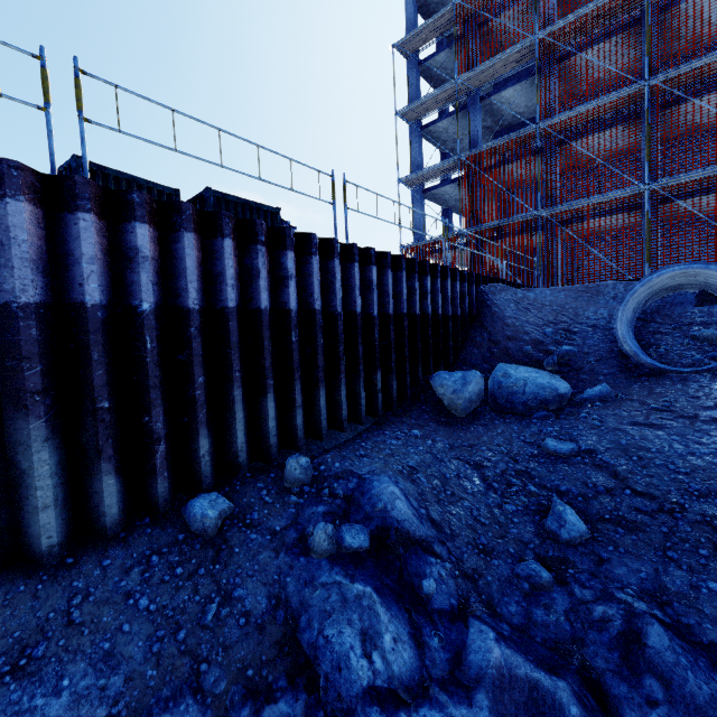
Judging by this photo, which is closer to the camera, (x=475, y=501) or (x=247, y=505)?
(x=247, y=505)

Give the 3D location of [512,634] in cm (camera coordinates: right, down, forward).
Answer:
(145, 259, 337)

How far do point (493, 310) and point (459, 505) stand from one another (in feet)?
21.9

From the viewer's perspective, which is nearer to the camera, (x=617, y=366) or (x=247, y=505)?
(x=247, y=505)

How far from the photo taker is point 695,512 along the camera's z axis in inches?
166

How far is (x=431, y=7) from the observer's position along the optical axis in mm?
23375

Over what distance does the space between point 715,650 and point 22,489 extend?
6.31 meters

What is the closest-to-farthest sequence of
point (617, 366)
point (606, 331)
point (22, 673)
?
point (22, 673), point (617, 366), point (606, 331)

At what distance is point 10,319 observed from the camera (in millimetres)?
3176

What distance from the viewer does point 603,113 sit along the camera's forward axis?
53.2 ft

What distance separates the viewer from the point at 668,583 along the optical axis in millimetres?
3674

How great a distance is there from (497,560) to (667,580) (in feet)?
5.36

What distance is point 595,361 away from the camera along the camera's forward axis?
323 inches

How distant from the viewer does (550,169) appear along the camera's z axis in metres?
16.6

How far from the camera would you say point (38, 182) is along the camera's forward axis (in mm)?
3371

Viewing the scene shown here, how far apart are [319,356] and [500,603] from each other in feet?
12.9

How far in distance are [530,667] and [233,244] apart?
17.7ft

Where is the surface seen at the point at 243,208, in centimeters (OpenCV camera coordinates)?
(-345, -449, 1077)

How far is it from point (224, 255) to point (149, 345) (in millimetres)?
1468

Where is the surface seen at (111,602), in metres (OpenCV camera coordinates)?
(-2.19, 2.16, 3.18)

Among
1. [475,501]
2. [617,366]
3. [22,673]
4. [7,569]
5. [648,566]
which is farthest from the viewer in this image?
[617,366]

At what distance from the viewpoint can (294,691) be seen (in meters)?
2.86

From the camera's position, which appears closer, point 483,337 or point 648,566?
point 648,566
